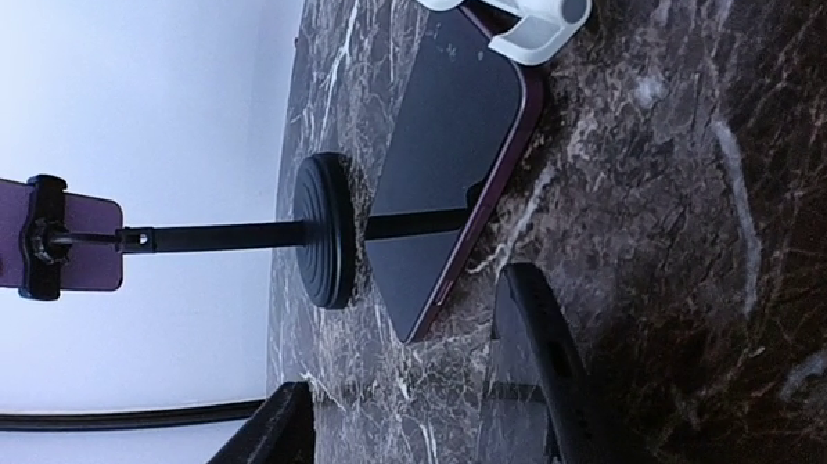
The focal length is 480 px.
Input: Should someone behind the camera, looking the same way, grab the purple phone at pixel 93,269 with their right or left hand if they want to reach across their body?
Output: right
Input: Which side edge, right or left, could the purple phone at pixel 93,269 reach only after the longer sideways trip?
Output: right
